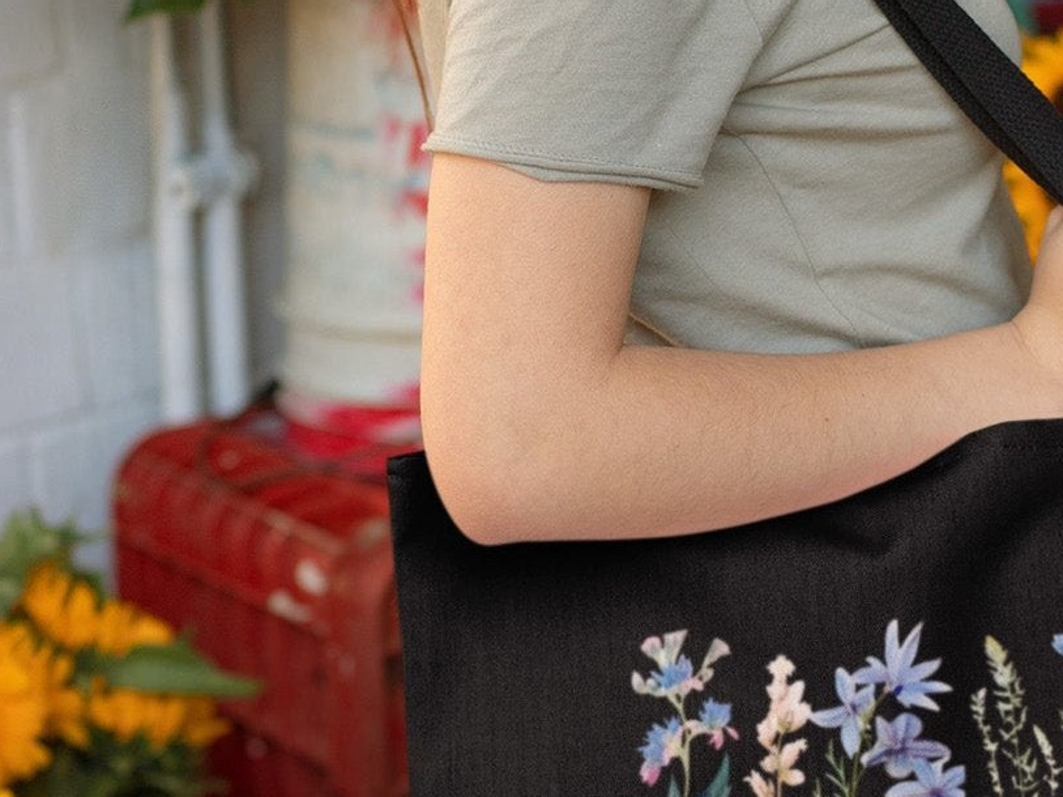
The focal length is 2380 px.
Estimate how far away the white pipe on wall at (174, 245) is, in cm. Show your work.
Endpoints: (164, 16), (185, 421)
Real size ≈ 31.3 cm
Size in pixels = √((185 - 164)² + (421 - 16)²) = 406 px
Distance = focal length × real size / size in pixels = 2380 × 31.3 / 406 = 183.5 cm
